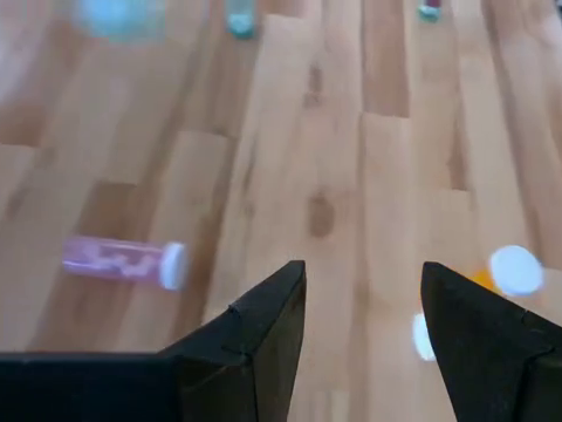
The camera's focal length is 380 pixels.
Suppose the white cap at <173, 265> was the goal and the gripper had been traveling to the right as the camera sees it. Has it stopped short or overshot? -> overshot
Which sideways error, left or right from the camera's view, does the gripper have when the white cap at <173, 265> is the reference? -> right
